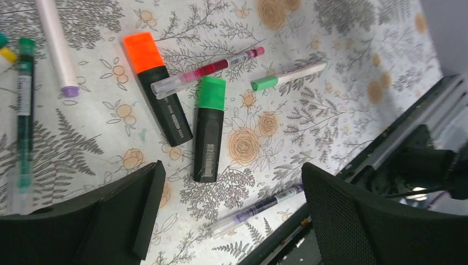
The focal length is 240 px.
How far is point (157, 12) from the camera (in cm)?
23.1
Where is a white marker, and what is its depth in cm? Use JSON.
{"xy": [57, 44], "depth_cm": 18.4}
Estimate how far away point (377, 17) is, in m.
0.398
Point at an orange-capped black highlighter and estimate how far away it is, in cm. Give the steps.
Pixel: (140, 44)
Opposite edges: (135, 34), (182, 143)
Size in the image = sqrt((182 - 135)^2 + (143 - 34)^2) = 119 px
Physical size: about 10.5 cm
Distance from the camera = focal length * physical size / size in the image = 240 * 10.5 / 119 = 21.2 cm
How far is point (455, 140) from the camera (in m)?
0.501
